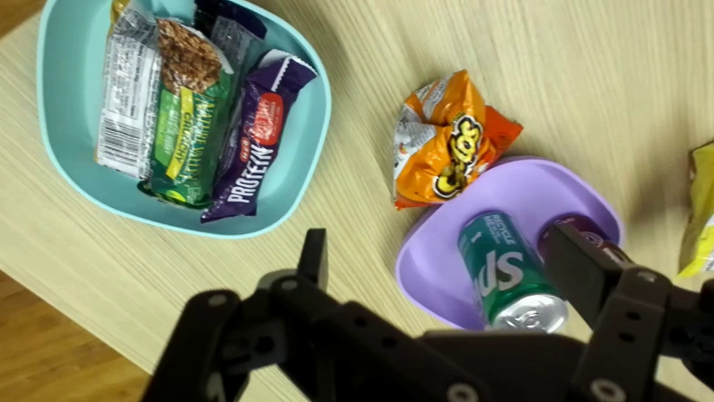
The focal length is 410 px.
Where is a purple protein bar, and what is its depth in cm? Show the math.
Location: (281, 74)
Edges: (230, 131), (277, 152)
Apparent size = √((277 - 230)² + (152 - 131)²) = 51 px
True size ≈ 3.6 cm
Distance = focal length × true size / apparent size = 410 × 3.6 / 51 = 28.9 cm
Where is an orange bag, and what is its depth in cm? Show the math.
Location: (454, 134)
Edges: (393, 187), (482, 98)
Apparent size = √((482 - 393)² + (187 - 98)²) = 126 px
True size ≈ 9.0 cm
Distance = focal length × true size / apparent size = 410 × 9.0 / 126 = 29.3 cm
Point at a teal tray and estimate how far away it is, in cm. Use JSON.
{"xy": [75, 18], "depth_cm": 26.4}
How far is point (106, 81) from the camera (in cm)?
26.9
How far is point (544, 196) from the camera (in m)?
0.364
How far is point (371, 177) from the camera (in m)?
0.350
